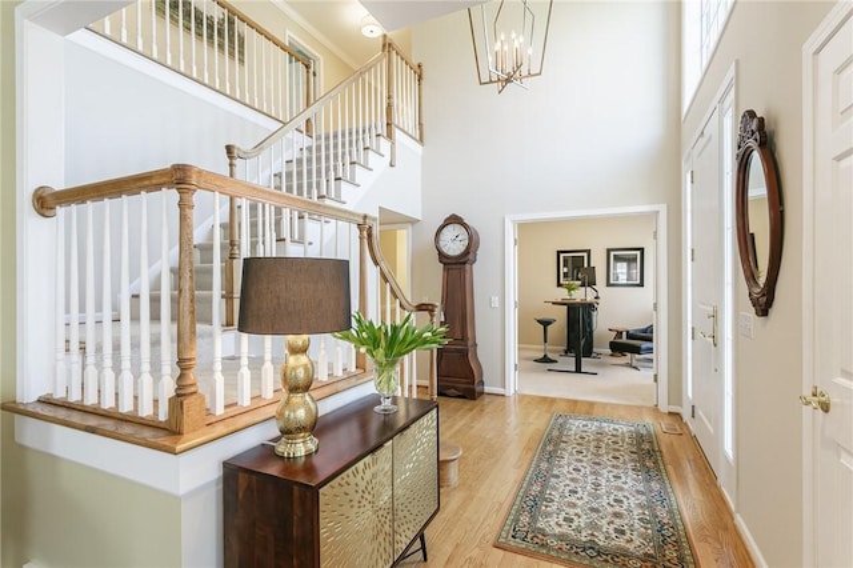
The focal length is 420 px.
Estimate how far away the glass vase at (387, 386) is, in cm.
196.0
